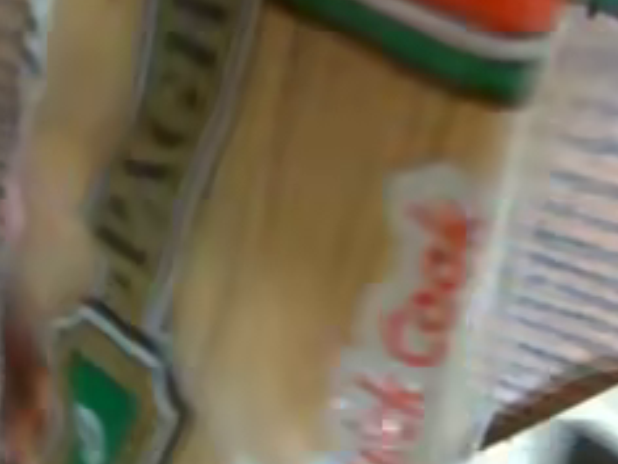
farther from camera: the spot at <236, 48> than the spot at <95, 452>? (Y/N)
N.

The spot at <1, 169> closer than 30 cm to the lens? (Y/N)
Y.

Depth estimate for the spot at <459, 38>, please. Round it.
Estimated at 7 cm.

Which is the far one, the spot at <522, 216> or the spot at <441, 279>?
The spot at <522, 216> is more distant.

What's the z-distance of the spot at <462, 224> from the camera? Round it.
It's 8 cm away.

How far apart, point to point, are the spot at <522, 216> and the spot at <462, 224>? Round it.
I'd say 6 cm.

